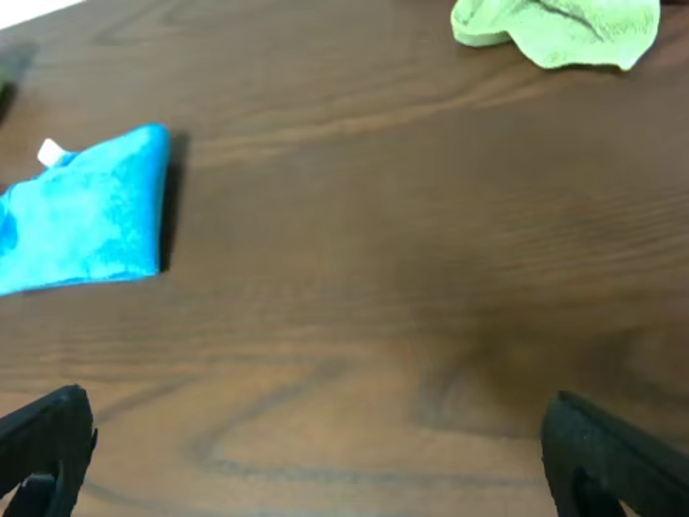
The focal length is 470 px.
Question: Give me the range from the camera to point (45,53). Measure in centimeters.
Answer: 54 centimeters

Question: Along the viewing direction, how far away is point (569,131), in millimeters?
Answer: 324 millimeters

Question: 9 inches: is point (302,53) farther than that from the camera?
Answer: Yep

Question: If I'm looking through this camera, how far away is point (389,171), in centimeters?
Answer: 34 centimeters

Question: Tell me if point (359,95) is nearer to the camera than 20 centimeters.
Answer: Nope

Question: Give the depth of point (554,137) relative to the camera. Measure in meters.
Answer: 0.32 meters

